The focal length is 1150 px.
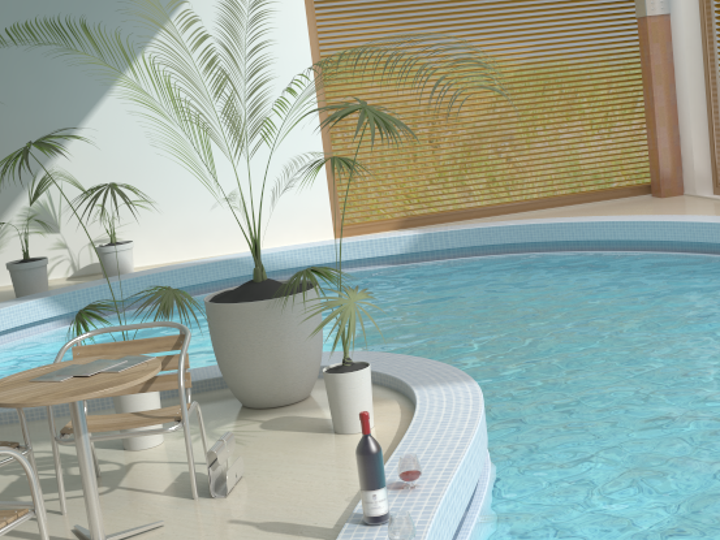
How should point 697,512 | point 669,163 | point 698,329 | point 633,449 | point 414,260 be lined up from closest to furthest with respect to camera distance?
1. point 697,512
2. point 633,449
3. point 698,329
4. point 414,260
5. point 669,163

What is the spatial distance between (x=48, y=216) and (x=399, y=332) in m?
5.29

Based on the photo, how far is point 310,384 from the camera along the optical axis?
6650 mm

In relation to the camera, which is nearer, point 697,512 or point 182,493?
point 697,512

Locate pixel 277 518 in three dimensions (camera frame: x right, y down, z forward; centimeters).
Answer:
(-34, 104, 488)

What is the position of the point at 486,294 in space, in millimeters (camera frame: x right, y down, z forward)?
(1157, 226, 10512)

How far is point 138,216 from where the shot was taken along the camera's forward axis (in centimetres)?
1314

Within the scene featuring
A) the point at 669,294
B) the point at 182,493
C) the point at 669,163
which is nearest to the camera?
the point at 182,493

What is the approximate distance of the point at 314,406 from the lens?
257 inches

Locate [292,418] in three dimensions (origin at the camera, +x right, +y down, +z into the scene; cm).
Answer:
(-37, 81, 635)

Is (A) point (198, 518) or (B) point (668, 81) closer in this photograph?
(A) point (198, 518)

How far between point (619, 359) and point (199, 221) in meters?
6.73

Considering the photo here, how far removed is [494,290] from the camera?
34.9 ft

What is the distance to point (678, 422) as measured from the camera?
20.4 ft

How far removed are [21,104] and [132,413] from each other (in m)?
8.11

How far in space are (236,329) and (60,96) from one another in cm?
725

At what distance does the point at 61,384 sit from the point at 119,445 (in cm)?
172

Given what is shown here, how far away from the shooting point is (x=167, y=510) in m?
5.15

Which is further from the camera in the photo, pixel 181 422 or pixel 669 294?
pixel 669 294

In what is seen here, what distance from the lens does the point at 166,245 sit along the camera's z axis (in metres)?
13.2

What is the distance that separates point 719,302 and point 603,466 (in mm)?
3739

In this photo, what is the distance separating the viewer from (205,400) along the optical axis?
22.9 feet

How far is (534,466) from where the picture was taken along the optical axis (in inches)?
229
